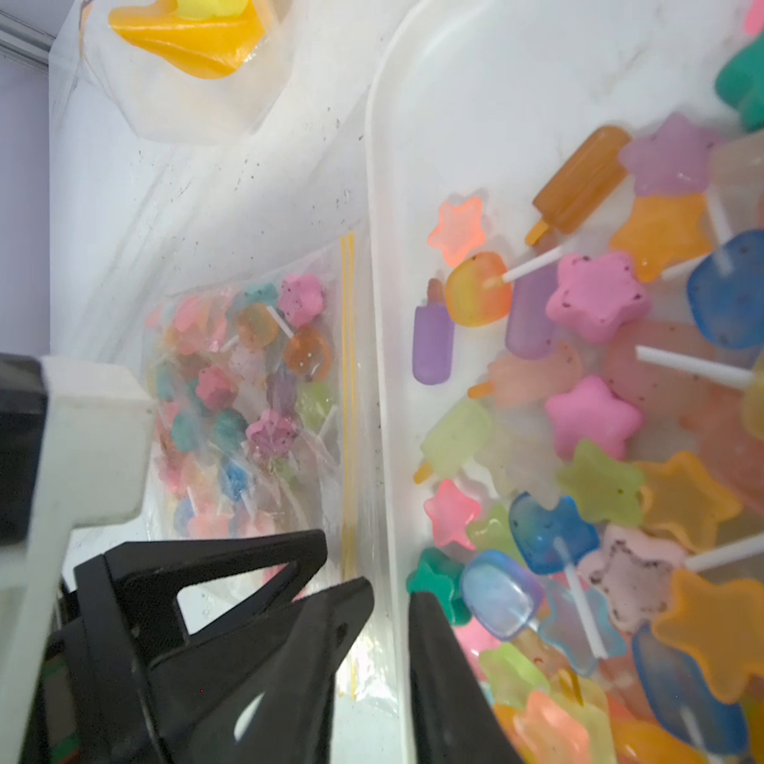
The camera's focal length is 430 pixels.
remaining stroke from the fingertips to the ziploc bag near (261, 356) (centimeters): 13.8
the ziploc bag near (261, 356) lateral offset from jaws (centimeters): 5.5 to the left
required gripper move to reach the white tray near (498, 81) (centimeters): 4.3 to the right; 10.5 up; 10.5 forward
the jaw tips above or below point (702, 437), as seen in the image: below
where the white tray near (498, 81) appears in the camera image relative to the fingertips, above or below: above
